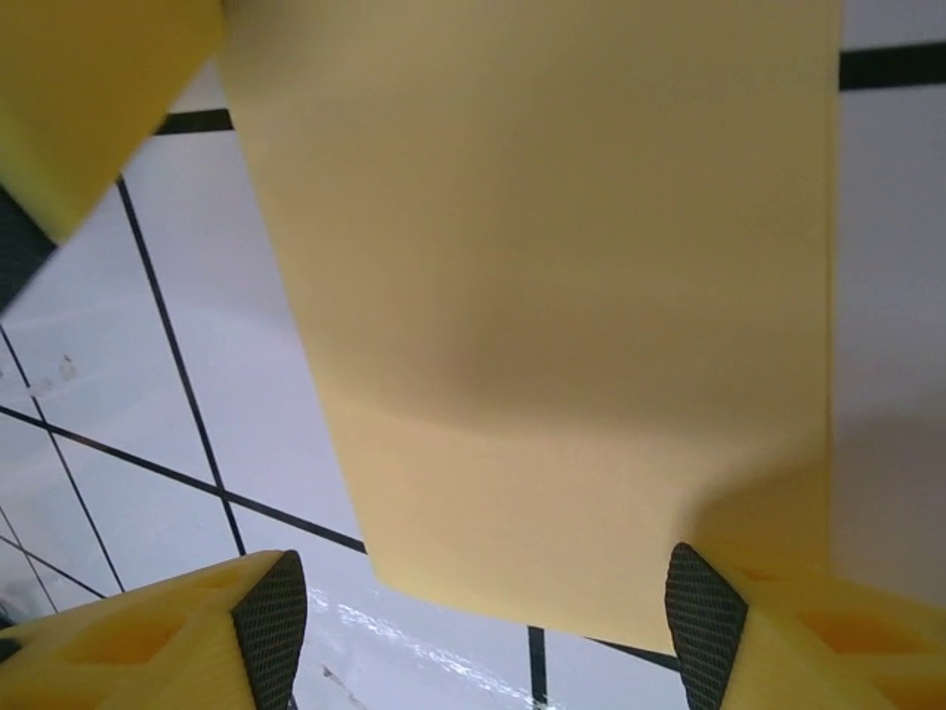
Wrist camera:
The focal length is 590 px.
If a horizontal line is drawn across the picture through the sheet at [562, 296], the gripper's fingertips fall below it.
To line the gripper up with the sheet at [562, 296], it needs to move 0.012 meters to the right.
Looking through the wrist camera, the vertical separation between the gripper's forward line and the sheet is 0.041 meters up.
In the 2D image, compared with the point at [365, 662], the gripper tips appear higher.
